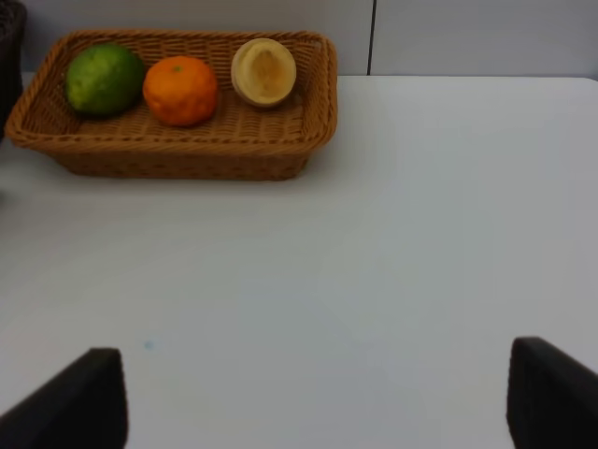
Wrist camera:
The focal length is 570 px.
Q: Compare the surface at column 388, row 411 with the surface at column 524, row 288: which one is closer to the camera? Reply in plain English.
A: The surface at column 388, row 411, by the look of it.
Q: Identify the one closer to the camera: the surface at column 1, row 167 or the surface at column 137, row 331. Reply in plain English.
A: The surface at column 137, row 331.
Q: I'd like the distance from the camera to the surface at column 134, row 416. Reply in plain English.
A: 409 millimetres or so.
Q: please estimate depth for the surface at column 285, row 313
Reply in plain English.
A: The camera is 475 millimetres from the surface at column 285, row 313.
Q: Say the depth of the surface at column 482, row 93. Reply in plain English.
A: 713 millimetres.
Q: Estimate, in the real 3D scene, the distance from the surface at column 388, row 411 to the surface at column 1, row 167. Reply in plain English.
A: Looks like 462 millimetres.
